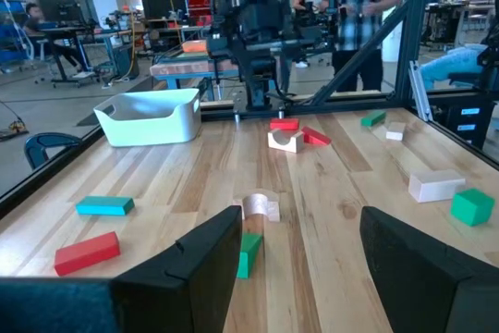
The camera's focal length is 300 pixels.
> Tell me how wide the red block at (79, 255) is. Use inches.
1.2 in
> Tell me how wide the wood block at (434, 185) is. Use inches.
1.5 in
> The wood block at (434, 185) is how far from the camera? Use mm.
388 mm
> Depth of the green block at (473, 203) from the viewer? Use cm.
34.2 cm
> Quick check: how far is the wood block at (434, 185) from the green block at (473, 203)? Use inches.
2.1 in
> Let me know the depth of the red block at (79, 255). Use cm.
32.0 cm
